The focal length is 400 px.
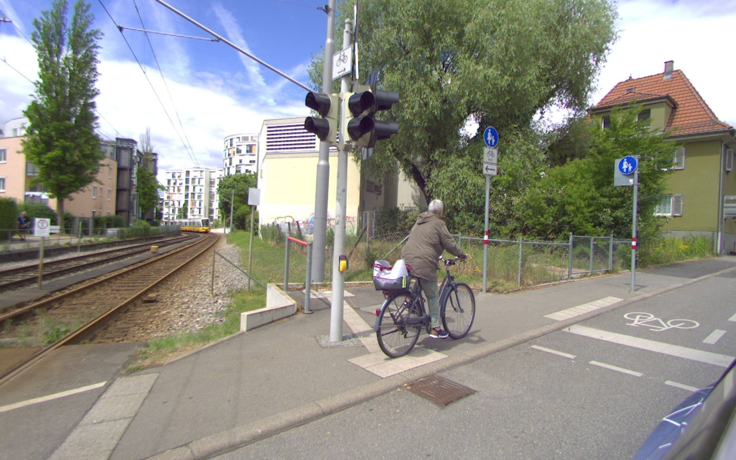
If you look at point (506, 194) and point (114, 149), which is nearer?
point (506, 194)

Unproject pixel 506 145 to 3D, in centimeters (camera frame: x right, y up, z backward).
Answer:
(682, 402, -1962)

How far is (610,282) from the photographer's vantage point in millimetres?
9988

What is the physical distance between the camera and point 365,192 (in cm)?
3046

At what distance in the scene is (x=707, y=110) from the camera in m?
24.4

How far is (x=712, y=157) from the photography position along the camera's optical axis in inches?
921

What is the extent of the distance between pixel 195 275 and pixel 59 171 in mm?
27015

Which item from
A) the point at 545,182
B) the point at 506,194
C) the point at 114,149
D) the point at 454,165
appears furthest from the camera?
the point at 114,149

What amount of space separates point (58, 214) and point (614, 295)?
131 ft

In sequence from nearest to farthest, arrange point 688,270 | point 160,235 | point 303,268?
point 303,268 → point 688,270 → point 160,235

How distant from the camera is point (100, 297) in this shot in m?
9.04

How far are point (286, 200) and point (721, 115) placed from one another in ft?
95.1

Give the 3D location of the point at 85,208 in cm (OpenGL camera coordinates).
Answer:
(-2988, 213, -4099)

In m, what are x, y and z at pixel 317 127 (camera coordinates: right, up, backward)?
(-0.60, 1.18, -4.70)

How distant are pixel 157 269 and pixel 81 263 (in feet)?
12.5

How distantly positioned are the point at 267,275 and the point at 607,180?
13350mm

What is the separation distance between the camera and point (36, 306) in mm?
7338

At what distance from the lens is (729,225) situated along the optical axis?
24.4 m

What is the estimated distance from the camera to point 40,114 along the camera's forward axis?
30529 millimetres

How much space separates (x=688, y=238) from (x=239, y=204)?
2344 inches

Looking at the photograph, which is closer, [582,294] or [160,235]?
[582,294]

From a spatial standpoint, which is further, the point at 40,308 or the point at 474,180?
the point at 474,180

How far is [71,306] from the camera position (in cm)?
777
